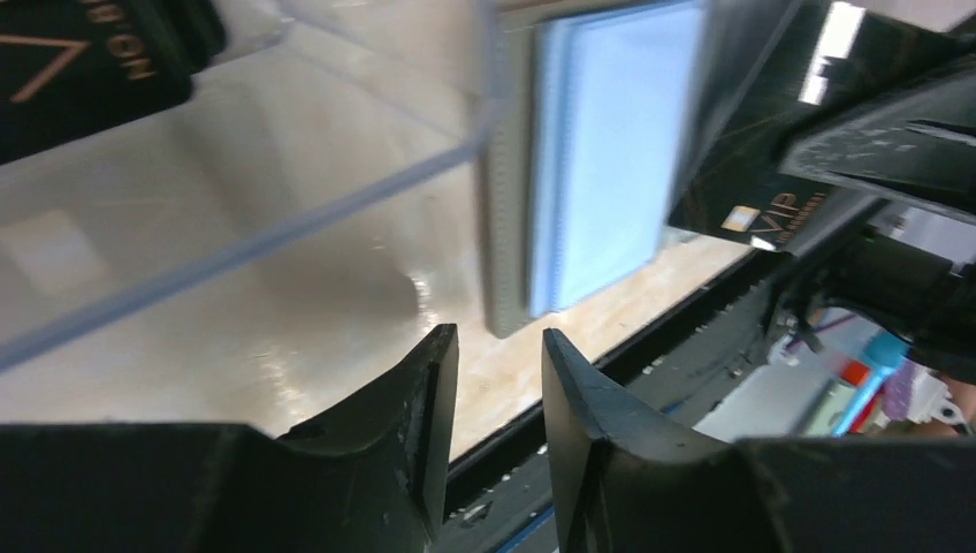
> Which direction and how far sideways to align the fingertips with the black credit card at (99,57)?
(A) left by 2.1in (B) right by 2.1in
A
